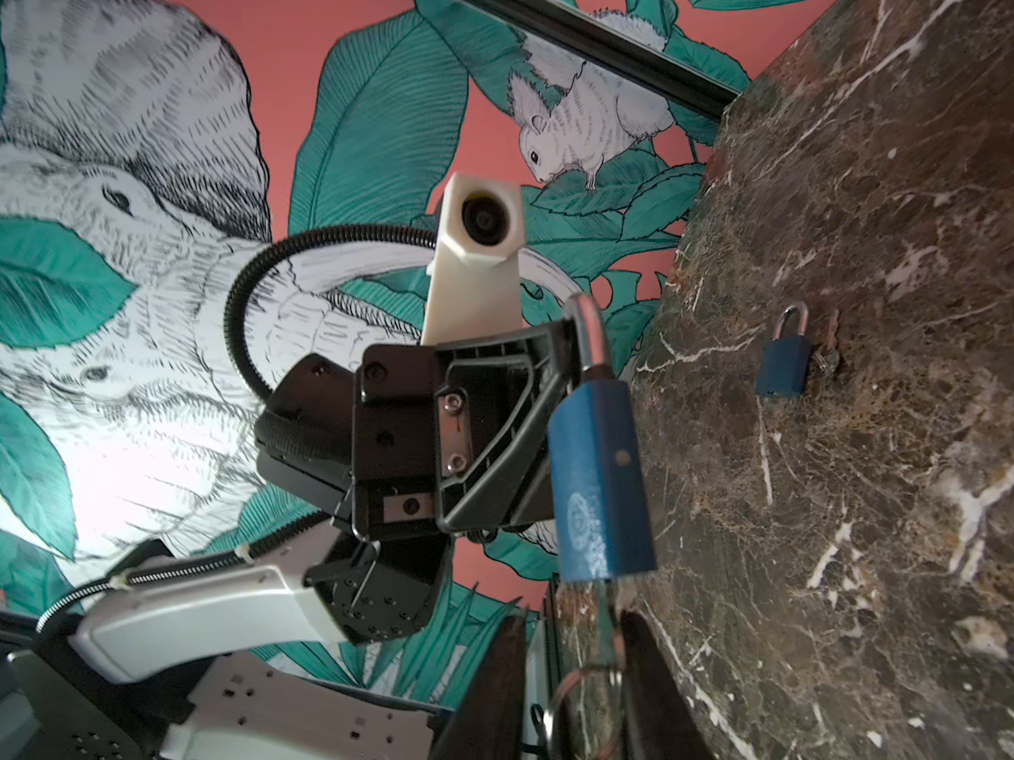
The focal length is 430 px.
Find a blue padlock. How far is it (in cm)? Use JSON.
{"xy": [594, 449], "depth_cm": 8.0}
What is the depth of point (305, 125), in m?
0.580
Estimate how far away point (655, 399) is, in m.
0.514
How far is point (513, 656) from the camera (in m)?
0.075
